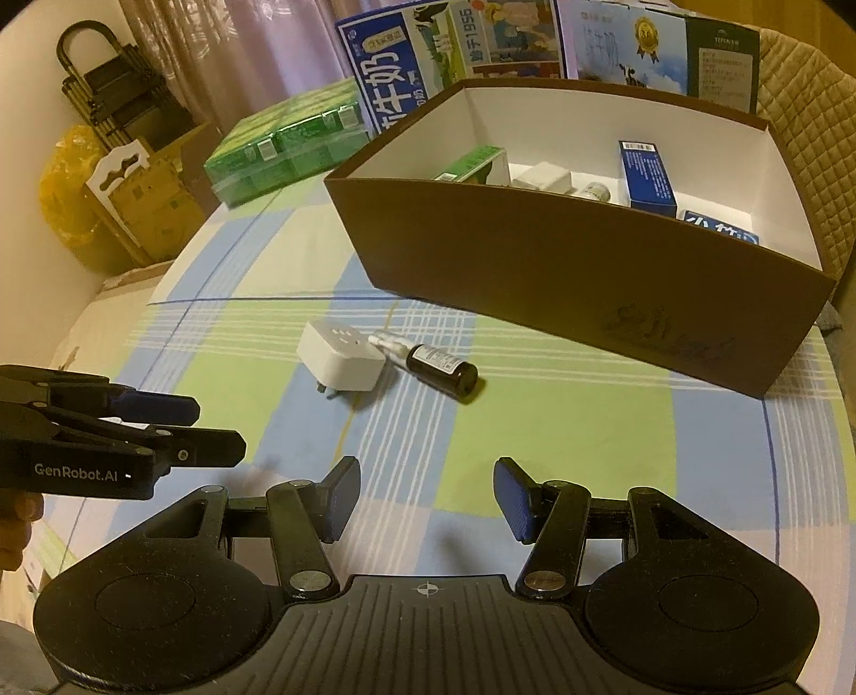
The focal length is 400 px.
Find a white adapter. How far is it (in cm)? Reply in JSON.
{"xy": [334, 350], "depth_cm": 26.0}
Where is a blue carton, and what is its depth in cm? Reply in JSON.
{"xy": [646, 189], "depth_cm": 26.0}
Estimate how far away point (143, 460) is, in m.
0.115
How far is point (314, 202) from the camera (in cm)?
50.6
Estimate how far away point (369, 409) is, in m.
0.288
